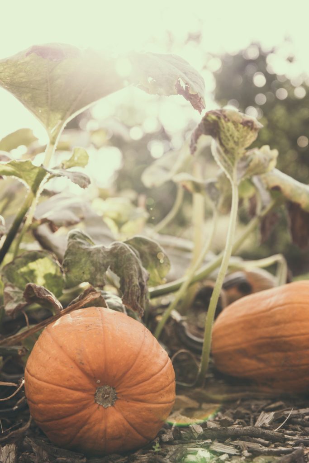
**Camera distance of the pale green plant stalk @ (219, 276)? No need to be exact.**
around 104 centimeters

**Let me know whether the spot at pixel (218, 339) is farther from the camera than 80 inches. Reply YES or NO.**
NO

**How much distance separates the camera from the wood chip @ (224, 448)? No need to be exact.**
around 90 centimeters

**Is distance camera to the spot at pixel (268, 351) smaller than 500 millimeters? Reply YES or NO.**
NO

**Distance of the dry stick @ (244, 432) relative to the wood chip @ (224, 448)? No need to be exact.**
around 6 centimeters

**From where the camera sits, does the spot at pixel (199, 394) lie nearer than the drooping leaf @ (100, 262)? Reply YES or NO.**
NO

